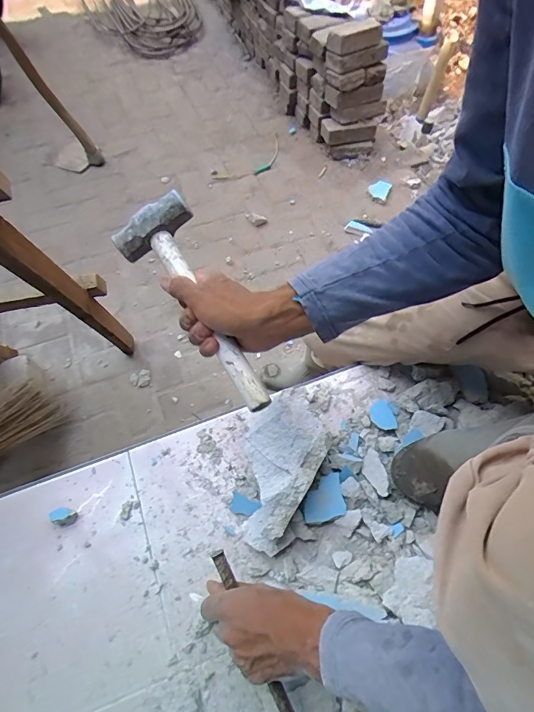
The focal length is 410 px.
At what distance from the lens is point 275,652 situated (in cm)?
40.1

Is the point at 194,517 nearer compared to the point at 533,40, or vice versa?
the point at 533,40

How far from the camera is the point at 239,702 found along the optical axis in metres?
0.504

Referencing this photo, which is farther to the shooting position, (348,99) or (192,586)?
(348,99)

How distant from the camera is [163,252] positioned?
48.9 centimetres

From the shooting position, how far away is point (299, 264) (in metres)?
1.585

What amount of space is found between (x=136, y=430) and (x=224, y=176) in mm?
1213

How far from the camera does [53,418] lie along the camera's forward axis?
3.909 ft

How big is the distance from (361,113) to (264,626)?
1.944m

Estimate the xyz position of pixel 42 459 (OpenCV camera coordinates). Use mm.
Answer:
(-699, 322, 1276)

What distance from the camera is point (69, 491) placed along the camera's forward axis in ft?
2.076

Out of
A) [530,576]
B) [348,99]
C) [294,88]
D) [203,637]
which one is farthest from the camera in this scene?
[294,88]

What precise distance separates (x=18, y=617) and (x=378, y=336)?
0.641 metres

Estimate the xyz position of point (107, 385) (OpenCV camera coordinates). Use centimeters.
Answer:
(-53.1, 9.9, 136.7)

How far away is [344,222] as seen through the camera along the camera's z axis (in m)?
1.679

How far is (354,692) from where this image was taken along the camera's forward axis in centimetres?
34.7

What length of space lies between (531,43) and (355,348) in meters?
0.477

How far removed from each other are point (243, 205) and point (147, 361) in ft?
2.596

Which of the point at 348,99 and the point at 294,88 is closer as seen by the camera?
the point at 348,99

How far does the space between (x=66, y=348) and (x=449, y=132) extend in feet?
6.958

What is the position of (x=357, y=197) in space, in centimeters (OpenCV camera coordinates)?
(38.5, -67.7, 174.8)

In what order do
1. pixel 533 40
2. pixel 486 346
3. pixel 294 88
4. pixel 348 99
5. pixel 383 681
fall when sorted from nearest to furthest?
pixel 533 40
pixel 383 681
pixel 486 346
pixel 348 99
pixel 294 88

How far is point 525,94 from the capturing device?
0.244 m
